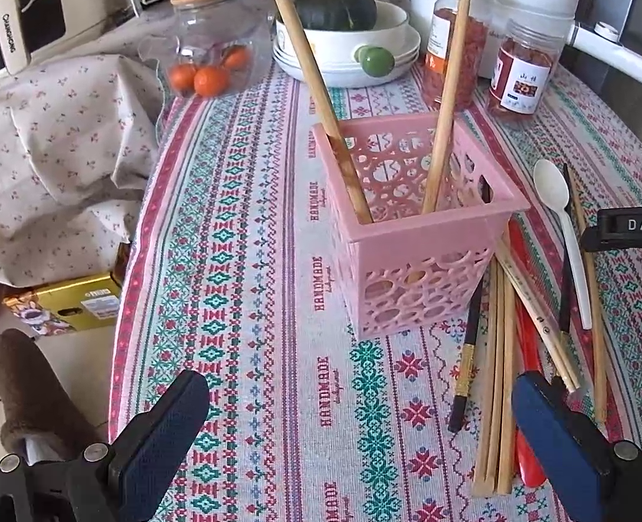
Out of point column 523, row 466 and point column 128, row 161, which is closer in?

Point column 523, row 466

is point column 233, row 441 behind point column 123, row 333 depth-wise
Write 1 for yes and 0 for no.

0

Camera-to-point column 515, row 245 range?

Approx. 0.246 metres

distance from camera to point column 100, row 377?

Approx. 0.537 metres

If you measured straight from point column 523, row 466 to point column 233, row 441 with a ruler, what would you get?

Approx. 0.162 metres

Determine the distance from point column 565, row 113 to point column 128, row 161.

Approx. 0.624 metres

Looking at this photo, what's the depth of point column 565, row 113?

Approx. 0.362 metres

